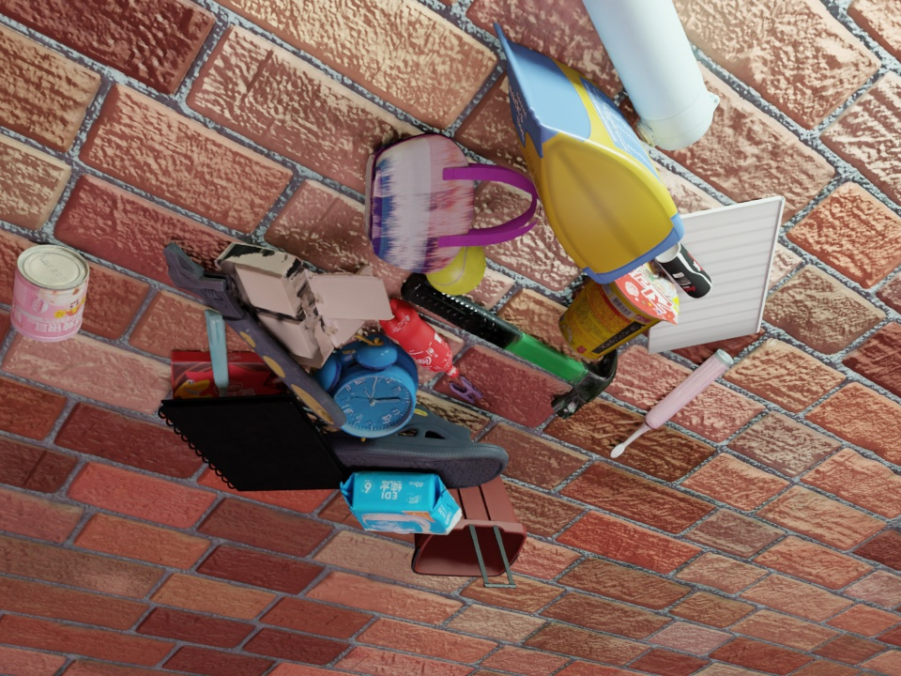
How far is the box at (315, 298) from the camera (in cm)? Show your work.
Opposite edges: (232, 243), (331, 353)
Physical size parallel to the image plane: about 15.7 cm
Apparent size = sqrt((331 - 232)^2 + (353 - 243)^2) = 148 px
Focal length: about 860 px
Depth = focal length * physical size / apparent size = 860 * 15.7 / 148 = 91.2 cm
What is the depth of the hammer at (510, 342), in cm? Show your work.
Opposite edges: (400, 295), (613, 380)
Physical size parallel to the image plane: about 27.2 cm
Apparent size = sqrt((613 - 400)^2 + (380 - 295)^2) = 229 px
Depth = focal length * physical size / apparent size = 860 * 27.2 / 229 = 102.1 cm
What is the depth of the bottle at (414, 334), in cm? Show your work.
Opposite edges: (390, 308), (458, 373)
Physical size parallel to the image plane: about 10.9 cm
Apparent size = sqrt((458 - 390)^2 + (373 - 308)^2) = 94 px
Depth = focal length * physical size / apparent size = 860 * 10.9 / 94 = 99.7 cm
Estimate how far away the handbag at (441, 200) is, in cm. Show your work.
Opposite edges: (364, 204), (538, 203)
Physical size parallel to the image plane: about 16.8 cm
Apparent size = sqrt((538 - 364)^2 + (204 - 203)^2) = 174 px
Depth = focal length * physical size / apparent size = 860 * 16.8 / 174 = 83.0 cm
